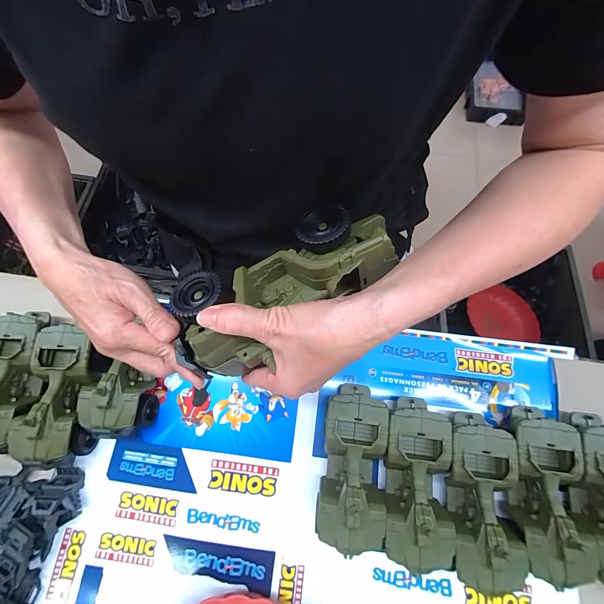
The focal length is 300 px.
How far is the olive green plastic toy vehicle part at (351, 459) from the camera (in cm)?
39.6
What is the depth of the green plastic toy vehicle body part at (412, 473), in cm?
39.2
